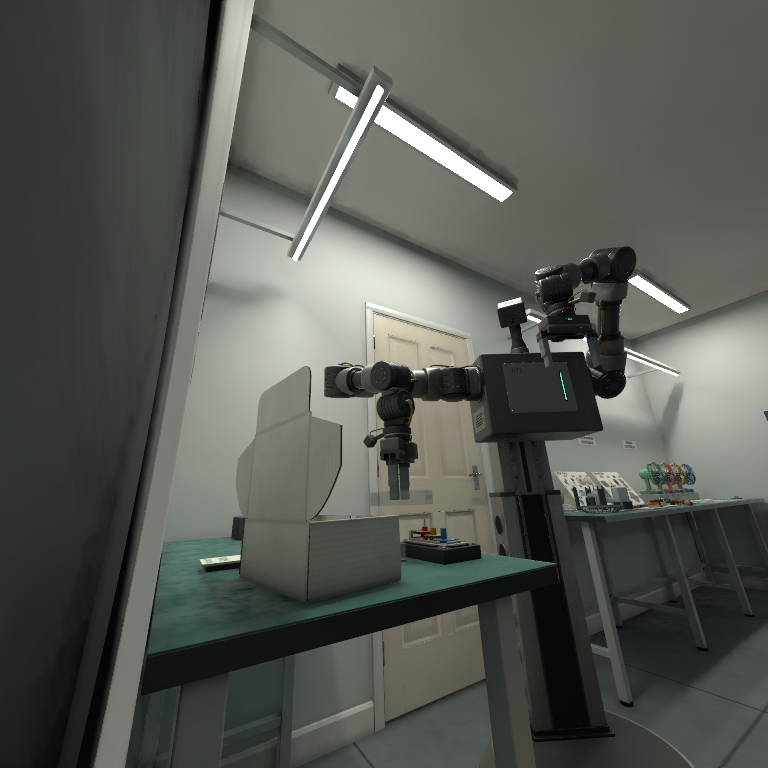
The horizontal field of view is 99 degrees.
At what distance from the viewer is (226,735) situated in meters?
1.07

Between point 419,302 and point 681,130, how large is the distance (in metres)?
1.65

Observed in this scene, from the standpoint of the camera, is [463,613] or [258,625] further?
[463,613]

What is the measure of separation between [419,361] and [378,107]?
1.33 metres

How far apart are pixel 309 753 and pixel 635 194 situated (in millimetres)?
3344

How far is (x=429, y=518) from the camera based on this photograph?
182.3 cm

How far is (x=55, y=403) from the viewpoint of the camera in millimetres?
473

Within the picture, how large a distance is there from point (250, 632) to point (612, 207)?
2912mm

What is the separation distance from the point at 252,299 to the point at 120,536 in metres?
1.11

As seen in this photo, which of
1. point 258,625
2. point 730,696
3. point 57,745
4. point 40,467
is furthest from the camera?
point 730,696

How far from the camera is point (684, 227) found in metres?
2.42

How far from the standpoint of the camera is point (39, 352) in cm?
39.8

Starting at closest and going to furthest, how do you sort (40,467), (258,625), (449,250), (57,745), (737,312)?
(258,625), (40,467), (57,745), (449,250), (737,312)

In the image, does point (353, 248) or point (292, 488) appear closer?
point (292, 488)

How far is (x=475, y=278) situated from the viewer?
2.76 meters

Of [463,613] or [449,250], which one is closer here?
[463,613]

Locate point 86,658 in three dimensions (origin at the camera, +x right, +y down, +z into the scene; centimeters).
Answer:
(-91.3, 84.2, 100.9)

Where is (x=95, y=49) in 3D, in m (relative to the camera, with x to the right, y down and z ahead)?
(-0.360, -0.418, 0.411)

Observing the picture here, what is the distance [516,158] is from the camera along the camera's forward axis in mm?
1873

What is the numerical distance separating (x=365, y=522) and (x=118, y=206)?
719mm

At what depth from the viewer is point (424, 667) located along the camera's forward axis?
60.89 inches

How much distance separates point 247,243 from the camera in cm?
173.2

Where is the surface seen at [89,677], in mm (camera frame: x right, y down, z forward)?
(-896, 893, 1000)
